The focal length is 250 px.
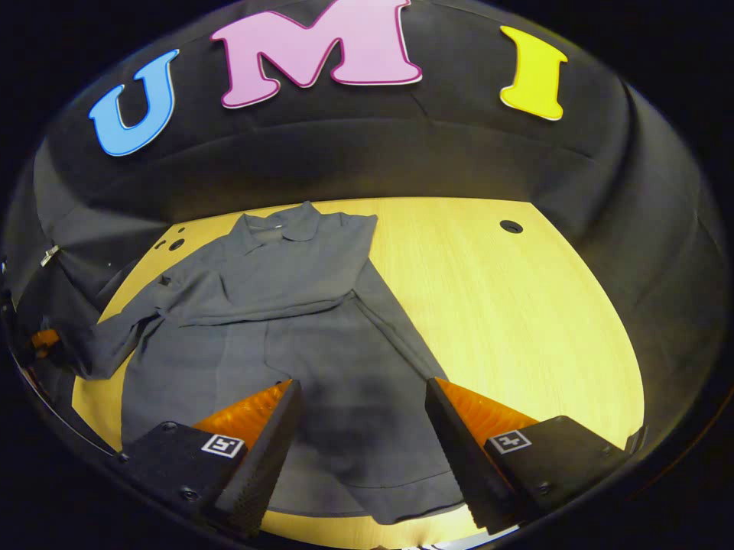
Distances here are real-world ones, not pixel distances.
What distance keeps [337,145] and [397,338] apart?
40.9cm

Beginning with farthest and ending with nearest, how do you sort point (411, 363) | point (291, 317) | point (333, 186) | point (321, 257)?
point (333, 186), point (321, 257), point (291, 317), point (411, 363)

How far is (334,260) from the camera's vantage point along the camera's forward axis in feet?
1.273

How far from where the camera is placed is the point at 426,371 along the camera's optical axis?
25.1 centimetres

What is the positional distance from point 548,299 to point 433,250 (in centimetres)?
22.7

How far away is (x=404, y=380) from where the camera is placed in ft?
0.813

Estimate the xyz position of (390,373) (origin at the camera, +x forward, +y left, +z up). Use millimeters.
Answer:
(256, -27, -126)

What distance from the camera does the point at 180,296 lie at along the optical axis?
318 mm

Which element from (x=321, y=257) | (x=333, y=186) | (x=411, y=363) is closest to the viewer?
(x=411, y=363)

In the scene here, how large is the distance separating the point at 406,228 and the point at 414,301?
0.676 ft

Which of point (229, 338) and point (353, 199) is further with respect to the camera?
point (353, 199)

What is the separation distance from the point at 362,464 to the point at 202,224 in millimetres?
734

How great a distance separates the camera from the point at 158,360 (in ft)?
0.842

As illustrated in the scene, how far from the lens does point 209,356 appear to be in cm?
27.3

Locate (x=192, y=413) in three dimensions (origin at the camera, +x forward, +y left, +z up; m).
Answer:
(0.202, 0.220, -0.199)

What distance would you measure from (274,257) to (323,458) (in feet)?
1.215

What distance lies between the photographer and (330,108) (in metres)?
0.334

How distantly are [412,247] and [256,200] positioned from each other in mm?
413

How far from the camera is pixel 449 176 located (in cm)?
50.5

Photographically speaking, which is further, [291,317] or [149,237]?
[149,237]

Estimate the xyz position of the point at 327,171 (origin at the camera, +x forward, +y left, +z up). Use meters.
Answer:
(0.487, 0.083, 0.257)

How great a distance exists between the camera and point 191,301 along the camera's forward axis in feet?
1.091
